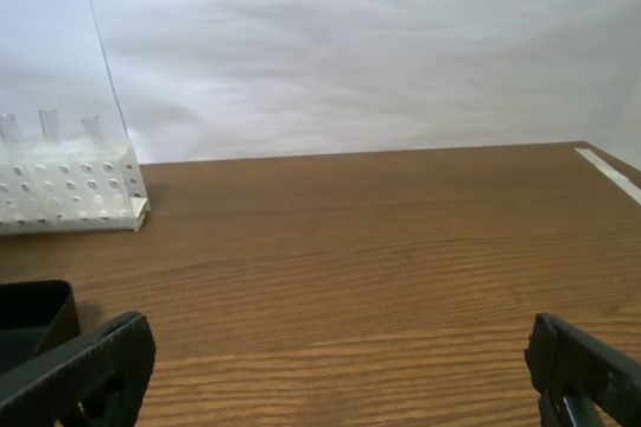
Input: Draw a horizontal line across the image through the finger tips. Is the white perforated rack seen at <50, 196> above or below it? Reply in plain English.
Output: The white perforated rack seen at <50, 196> appears above the finger tips in the image.
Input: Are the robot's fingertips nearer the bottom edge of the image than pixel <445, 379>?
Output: No.
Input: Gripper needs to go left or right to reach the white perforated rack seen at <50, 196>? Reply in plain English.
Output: Left, that's it.
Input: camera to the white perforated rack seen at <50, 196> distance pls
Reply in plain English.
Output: I'd estimate 41.4 centimeters.
